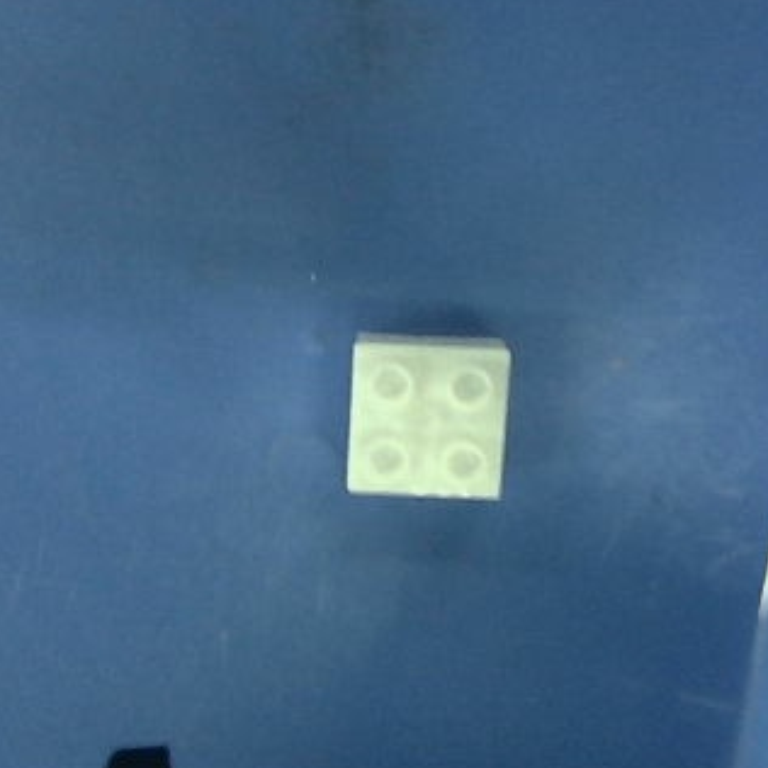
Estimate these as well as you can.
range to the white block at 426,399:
24.6 cm
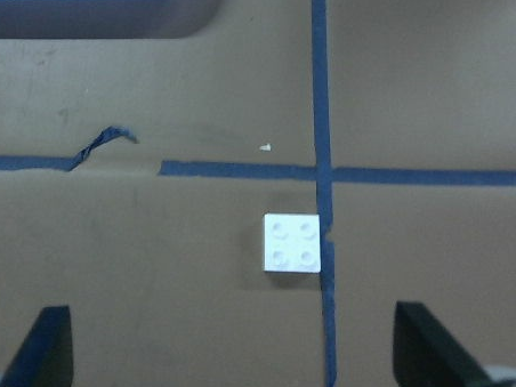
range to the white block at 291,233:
30.4 cm
